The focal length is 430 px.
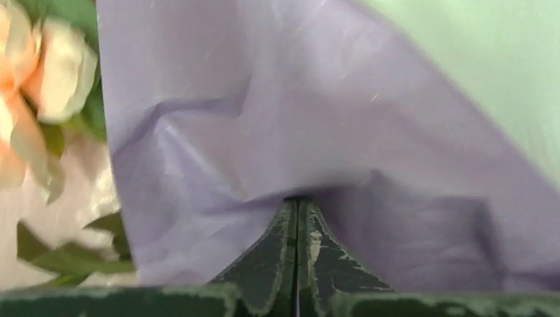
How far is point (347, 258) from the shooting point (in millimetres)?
91

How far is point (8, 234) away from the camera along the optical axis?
18.7 centimetres

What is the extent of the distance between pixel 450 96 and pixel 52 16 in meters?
0.142

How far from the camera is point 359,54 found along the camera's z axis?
0.155m

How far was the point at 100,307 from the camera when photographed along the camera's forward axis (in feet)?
0.109

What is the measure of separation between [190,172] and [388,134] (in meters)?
0.071

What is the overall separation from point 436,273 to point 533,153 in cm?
6.3

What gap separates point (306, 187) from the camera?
14.7cm

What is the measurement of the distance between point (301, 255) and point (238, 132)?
0.221 ft

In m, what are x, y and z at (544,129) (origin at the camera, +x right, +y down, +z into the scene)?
(0.105, -0.012, 0.164)

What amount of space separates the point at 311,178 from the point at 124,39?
0.078 m

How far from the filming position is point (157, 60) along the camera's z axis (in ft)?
0.487

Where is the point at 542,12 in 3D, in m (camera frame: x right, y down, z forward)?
(0.102, -0.057, 0.160)

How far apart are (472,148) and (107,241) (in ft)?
0.485

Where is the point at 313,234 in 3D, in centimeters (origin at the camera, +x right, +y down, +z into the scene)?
(0.9, 1.9, 10.7)

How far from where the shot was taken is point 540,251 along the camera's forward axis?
14.9cm

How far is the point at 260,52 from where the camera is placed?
157 millimetres

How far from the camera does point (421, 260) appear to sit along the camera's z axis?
0.156 metres
